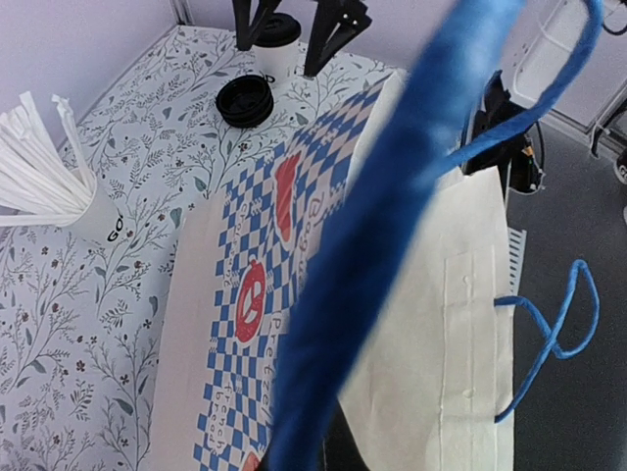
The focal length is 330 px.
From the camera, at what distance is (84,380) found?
0.36 m

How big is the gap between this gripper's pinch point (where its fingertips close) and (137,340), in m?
0.38

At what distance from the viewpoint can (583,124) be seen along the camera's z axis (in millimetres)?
526

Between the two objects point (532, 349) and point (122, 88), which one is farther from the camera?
point (122, 88)

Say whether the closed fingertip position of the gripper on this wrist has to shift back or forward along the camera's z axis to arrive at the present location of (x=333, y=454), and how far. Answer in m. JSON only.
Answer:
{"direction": "back", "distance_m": 0.035}

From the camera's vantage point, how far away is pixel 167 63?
0.62m

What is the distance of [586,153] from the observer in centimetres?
50.0

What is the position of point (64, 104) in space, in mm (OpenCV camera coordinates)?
(-249, -128, 257)

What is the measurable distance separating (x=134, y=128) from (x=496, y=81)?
0.60 m

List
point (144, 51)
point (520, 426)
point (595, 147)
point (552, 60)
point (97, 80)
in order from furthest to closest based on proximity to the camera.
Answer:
1. point (144, 51)
2. point (97, 80)
3. point (595, 147)
4. point (520, 426)
5. point (552, 60)

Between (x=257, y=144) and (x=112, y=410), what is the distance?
0.44 metres

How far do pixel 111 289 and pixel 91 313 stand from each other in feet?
0.16

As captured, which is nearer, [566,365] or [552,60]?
[552,60]

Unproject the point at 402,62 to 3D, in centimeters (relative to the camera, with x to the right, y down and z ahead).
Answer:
(19.5, -35.8, 63.2)

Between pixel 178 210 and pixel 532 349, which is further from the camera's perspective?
pixel 178 210

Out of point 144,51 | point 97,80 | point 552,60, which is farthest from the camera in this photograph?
point 144,51

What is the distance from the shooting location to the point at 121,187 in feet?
1.59

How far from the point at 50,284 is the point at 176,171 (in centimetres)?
28.1

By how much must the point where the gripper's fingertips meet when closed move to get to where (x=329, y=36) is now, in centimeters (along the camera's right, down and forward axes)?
(1.6, -21.5, 15.5)

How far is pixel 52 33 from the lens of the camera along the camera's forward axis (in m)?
0.42

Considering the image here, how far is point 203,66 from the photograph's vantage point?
1.970 feet

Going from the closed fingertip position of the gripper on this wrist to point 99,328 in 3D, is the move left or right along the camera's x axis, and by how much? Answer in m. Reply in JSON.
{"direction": "left", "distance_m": 0.296}

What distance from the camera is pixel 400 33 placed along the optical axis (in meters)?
0.57

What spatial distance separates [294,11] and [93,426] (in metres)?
0.83

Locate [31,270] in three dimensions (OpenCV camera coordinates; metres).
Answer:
(-0.470, 0.066, 0.425)

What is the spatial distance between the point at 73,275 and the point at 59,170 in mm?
179

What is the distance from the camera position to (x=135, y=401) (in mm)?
351
